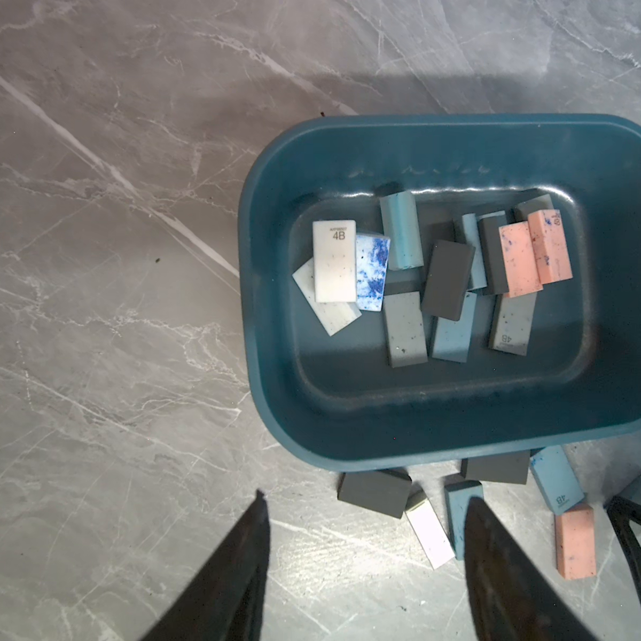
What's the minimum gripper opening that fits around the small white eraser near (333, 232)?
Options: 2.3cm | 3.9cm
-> 2.3cm
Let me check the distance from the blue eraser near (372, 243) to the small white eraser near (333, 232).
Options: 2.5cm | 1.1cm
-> 2.5cm
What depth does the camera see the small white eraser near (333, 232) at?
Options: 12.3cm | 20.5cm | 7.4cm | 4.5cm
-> 20.5cm
